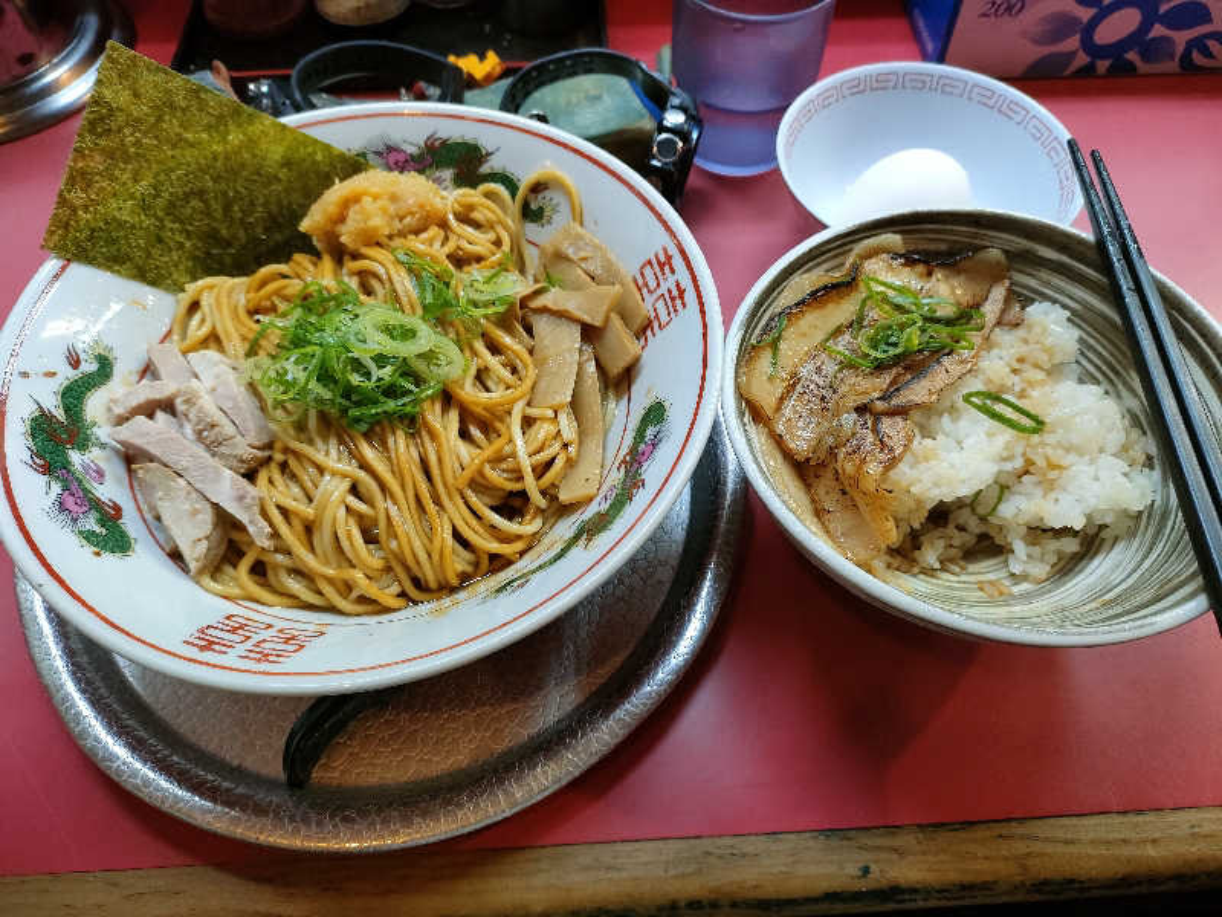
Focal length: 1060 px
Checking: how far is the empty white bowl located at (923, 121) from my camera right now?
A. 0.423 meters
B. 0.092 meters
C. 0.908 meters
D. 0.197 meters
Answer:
A
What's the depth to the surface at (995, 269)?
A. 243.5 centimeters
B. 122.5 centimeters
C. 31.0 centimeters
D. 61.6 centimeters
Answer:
C
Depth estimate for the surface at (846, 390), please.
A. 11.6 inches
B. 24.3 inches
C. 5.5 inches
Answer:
A
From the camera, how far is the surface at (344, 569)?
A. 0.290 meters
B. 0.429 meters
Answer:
A
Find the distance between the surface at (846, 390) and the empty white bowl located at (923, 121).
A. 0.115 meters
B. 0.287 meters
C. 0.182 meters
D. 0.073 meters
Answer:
C
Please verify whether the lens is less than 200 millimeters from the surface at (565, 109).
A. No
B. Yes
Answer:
A
